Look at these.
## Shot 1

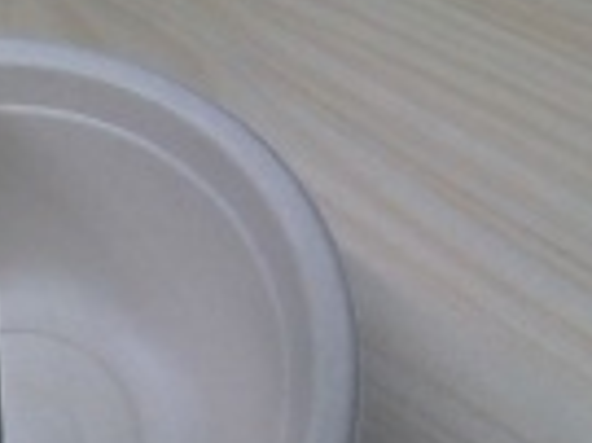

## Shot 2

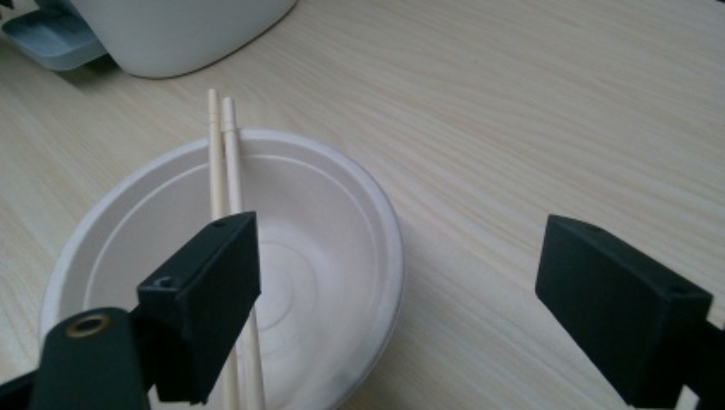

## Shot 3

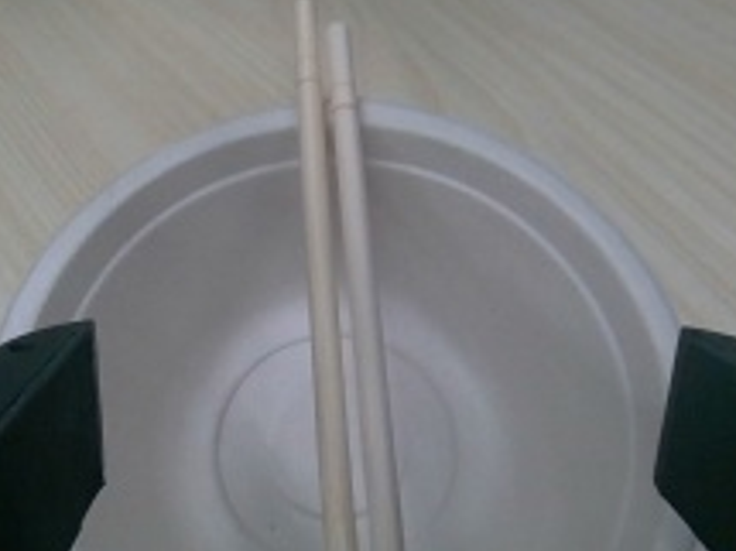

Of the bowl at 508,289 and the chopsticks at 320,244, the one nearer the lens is the chopsticks.
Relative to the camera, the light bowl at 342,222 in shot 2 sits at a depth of 173 mm.
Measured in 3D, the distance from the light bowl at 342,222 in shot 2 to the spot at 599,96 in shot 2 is 209 mm.
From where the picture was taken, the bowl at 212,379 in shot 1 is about 173 mm away.
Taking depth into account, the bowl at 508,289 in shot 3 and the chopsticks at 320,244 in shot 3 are 49 mm apart.
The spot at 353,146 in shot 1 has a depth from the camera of 219 mm.
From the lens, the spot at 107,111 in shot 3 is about 218 mm away.
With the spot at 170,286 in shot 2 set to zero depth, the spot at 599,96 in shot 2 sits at 191 mm.
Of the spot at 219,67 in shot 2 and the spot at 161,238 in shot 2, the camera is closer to the spot at 161,238 in shot 2.
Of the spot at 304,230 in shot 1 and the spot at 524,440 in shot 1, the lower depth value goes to the spot at 304,230 in shot 1.
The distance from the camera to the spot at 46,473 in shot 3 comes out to 77 mm.
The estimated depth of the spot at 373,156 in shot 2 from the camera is 227 mm.
